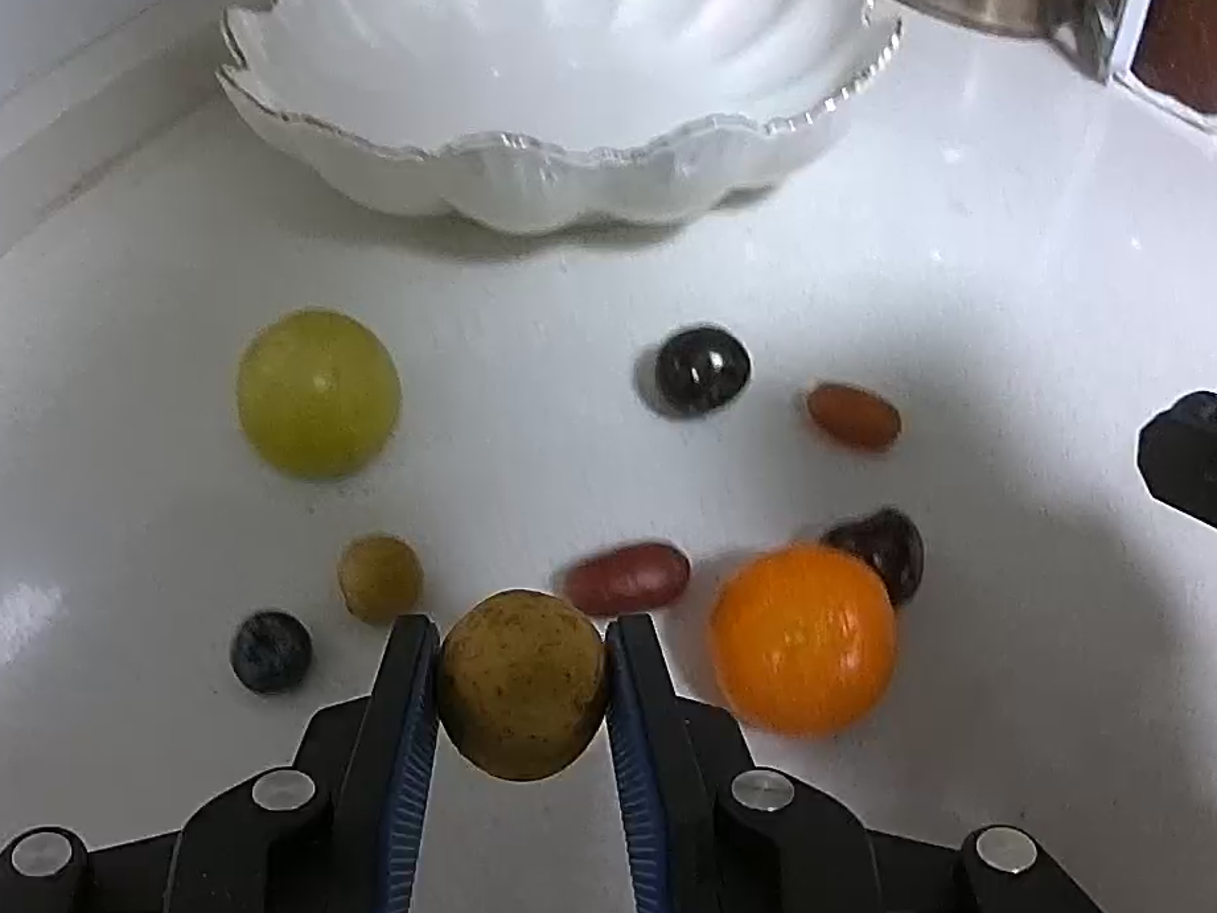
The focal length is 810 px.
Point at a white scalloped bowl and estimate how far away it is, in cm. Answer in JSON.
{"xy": [578, 61], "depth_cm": 37.1}
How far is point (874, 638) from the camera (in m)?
0.160
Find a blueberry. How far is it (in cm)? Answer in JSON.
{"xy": [268, 652], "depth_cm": 19.0}
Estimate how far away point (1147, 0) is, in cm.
30.9
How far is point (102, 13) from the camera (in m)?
0.331
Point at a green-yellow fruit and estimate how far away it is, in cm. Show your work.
Position in the image: (313, 377)
Edge pixels: (318, 309), (318, 477)
Span in pixels = 477 - 309 = 168 px
True span ~ 4.7 cm
Depth = focal length * true span / span in pixels = 810 * 4.7 / 168 = 22.7 cm
